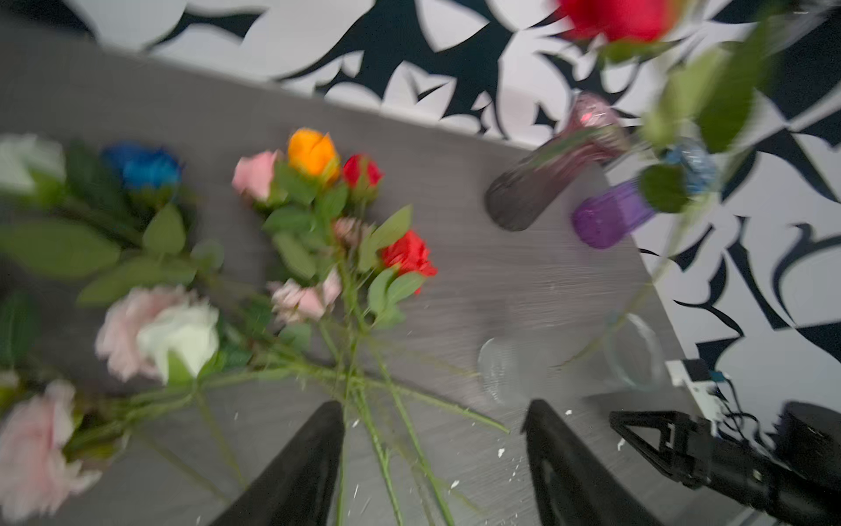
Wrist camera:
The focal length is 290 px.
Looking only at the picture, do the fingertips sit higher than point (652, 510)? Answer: Yes.
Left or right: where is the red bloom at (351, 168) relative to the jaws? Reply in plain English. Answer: Horizontally, the red bloom at (351, 168) is offset from the gripper to the left.
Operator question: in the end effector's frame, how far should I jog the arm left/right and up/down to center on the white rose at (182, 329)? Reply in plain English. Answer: Aligning the claw with the white rose at (182, 329) in the gripper's own frame takes 19.9 centimetres left and 7.1 centimetres down.
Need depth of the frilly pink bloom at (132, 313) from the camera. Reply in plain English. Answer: In camera coordinates, the frilly pink bloom at (132, 313) has a depth of 24.2 centimetres.
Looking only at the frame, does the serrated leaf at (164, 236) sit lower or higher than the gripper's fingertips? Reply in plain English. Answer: In the frame, the serrated leaf at (164, 236) appears higher than the gripper's fingertips.
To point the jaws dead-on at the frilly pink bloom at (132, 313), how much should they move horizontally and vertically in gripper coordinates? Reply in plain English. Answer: The in-plane displacement from the gripper axis to the frilly pink bloom at (132, 313) amounts to 24.5 centimetres left and 6.4 centimetres down.
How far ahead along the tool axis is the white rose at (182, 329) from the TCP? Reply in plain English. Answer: Depth-wise, along the approach, the white rose at (182, 329) lies in front of the fingers by 12.6 centimetres.
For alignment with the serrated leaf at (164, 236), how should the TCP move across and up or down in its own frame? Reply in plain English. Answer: The in-plane displacement from the gripper axis to the serrated leaf at (164, 236) amounts to 26.5 centimetres left and 3.1 centimetres down.
